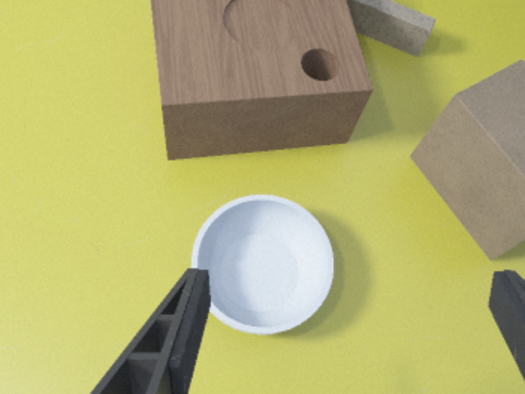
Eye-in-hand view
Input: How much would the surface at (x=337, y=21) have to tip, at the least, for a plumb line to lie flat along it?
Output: approximately 90°
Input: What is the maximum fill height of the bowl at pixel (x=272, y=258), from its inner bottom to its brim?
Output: approximately 1.0 in
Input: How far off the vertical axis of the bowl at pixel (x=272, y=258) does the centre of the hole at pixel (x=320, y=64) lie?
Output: approximately 4.9 in
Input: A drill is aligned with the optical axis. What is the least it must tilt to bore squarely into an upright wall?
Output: approximately 66°
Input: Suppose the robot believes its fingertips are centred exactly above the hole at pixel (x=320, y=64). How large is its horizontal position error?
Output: approximately 7.7 in
